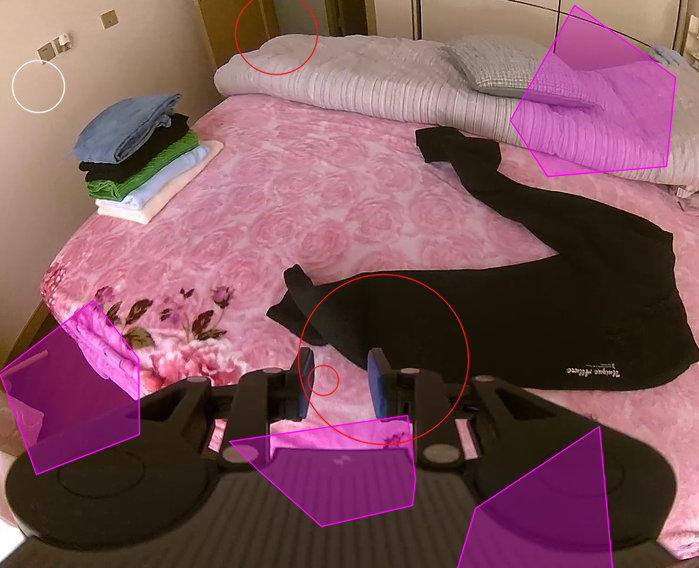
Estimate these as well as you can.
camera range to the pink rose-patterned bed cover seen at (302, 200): 28 in
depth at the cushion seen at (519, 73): 27 in
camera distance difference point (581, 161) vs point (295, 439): 11 in
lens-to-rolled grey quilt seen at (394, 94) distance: 31 in
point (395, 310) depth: 21 in
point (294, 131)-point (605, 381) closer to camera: Point (605, 381)
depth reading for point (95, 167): 24 in
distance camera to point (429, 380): 4 in
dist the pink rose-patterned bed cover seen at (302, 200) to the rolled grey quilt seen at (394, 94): 15 in
